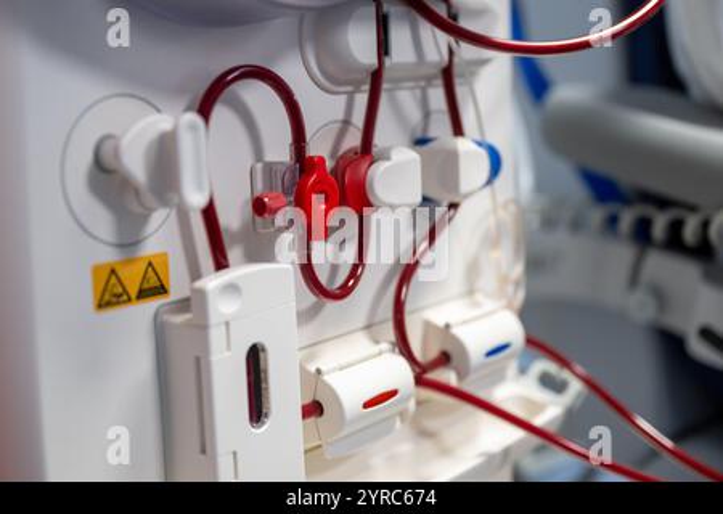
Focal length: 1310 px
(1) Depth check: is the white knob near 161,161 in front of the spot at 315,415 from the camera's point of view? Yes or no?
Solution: yes
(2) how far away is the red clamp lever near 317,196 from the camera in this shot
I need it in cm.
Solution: Maybe 90.6 cm.
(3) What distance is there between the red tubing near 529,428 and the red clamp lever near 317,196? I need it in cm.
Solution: The distance is about 28.2 cm.
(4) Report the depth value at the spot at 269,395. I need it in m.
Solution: About 0.874 m.
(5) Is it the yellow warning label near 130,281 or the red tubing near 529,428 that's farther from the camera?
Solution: Probably the red tubing.
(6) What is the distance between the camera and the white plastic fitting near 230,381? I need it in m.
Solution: I'd estimate 0.846 m.
